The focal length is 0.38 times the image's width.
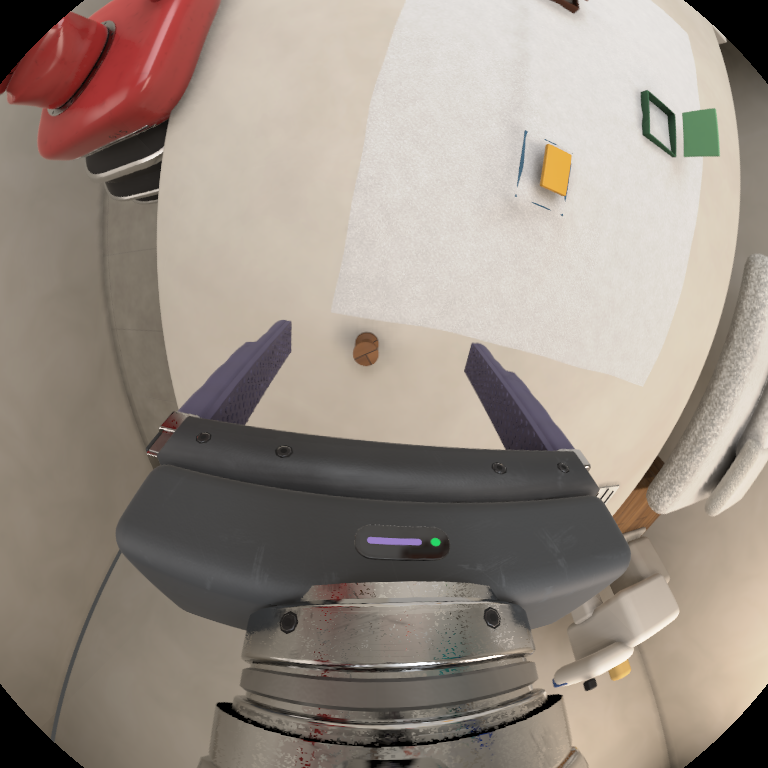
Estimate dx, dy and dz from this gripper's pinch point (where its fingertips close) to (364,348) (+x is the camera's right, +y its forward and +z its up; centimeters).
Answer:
(-2.2, 14.9, 1.6)

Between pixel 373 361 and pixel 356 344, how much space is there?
3.0 cm

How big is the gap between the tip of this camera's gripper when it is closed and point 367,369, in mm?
208

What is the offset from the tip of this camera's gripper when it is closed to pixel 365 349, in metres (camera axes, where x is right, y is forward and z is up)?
(-0.021, 0.150, 0.015)

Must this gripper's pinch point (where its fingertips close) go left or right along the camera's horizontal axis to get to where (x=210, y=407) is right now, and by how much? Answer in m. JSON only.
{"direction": "left", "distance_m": 0.064}

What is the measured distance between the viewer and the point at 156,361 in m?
1.183

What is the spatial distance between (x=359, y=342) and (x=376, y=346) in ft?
0.070

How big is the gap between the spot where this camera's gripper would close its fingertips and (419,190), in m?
0.230

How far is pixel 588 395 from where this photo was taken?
44.3cm

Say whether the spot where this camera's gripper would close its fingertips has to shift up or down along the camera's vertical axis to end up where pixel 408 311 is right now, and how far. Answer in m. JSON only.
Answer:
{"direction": "up", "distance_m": 0.067}

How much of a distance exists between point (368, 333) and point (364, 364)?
1.78 inches

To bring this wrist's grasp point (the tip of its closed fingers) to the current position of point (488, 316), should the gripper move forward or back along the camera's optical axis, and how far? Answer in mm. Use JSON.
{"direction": "forward", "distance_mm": 171}

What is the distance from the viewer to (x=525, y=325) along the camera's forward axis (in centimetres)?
38.3

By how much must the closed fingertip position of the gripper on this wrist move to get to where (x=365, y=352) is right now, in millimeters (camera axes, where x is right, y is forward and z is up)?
(-21, 152, 12)

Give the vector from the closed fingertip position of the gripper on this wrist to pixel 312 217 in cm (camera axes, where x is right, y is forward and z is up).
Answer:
(-8.6, 10.7, 17.7)

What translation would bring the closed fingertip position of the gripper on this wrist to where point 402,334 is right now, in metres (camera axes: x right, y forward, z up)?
(0.027, 0.183, 0.039)

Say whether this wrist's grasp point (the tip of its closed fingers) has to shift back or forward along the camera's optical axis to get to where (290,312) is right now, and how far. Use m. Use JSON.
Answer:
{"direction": "forward", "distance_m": 0.165}

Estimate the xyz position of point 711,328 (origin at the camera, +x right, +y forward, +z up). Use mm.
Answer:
(772, 369, 131)

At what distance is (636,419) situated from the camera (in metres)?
0.478

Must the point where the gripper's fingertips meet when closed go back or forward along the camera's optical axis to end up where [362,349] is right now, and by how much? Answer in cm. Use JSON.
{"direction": "forward", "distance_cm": 15.0}
